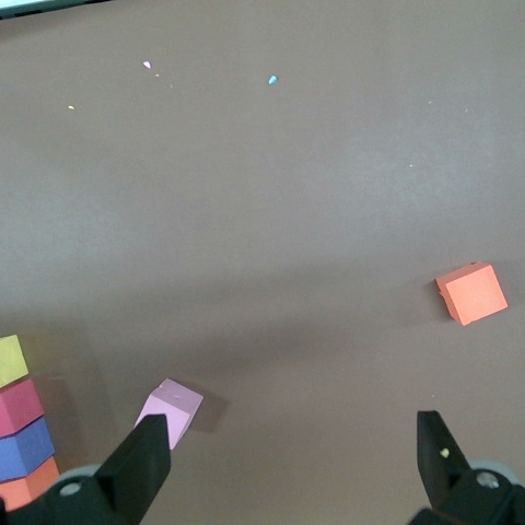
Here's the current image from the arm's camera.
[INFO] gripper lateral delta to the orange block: Right: 205 mm.
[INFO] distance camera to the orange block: 530 mm.
